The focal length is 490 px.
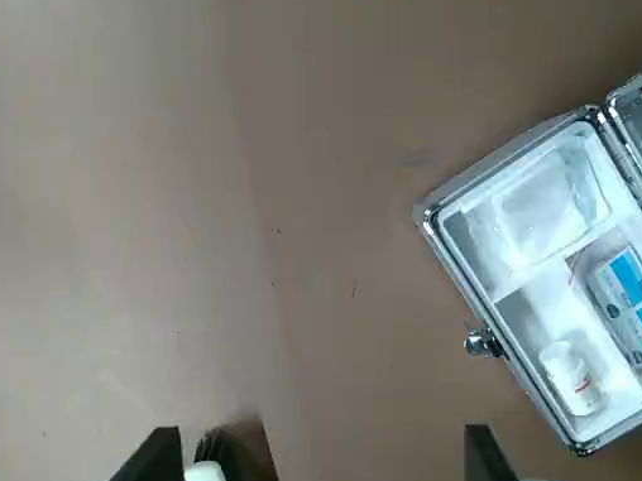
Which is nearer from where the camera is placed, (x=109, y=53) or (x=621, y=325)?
(x=621, y=325)

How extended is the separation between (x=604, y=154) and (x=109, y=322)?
1.649 feet

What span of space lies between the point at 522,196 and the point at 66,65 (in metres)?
0.455

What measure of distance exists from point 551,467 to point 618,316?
8.54 inches

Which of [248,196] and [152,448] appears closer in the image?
[152,448]

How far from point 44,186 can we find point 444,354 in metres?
0.451

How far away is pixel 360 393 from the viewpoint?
0.520 m

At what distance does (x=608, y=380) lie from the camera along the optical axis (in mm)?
394

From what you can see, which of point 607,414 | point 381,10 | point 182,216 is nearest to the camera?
point 607,414

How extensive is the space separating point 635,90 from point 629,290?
0.165 m

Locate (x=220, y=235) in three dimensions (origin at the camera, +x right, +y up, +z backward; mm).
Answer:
(-103, 5, -515)

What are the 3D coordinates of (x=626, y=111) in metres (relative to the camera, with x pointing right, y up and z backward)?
(0.227, 0.096, -0.351)

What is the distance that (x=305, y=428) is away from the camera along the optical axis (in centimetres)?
53.0

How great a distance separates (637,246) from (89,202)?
52.5cm

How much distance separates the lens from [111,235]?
1.722 feet

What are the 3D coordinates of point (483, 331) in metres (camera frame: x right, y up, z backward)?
(0.137, -0.077, -0.403)

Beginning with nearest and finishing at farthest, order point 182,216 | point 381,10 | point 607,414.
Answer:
point 607,414, point 381,10, point 182,216

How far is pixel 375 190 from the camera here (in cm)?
49.5

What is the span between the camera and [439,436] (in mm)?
517

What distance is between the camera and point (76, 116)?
1.688 ft

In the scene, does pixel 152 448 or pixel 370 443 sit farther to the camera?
pixel 370 443

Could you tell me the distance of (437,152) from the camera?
48.6cm

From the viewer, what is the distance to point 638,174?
0.360 meters
